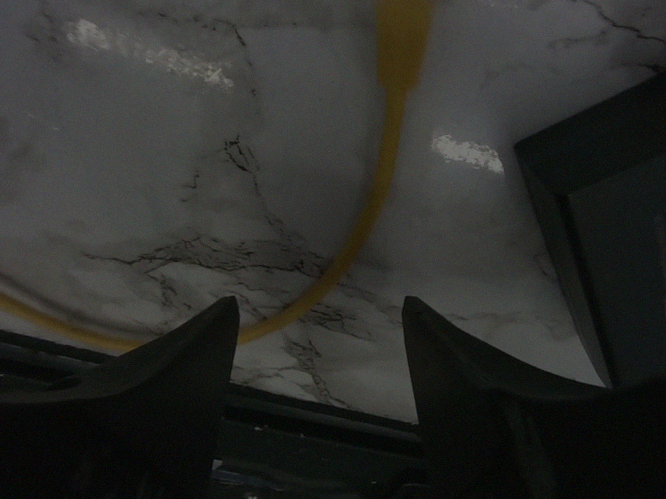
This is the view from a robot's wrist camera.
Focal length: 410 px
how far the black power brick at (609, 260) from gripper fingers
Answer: about 3.6 inches
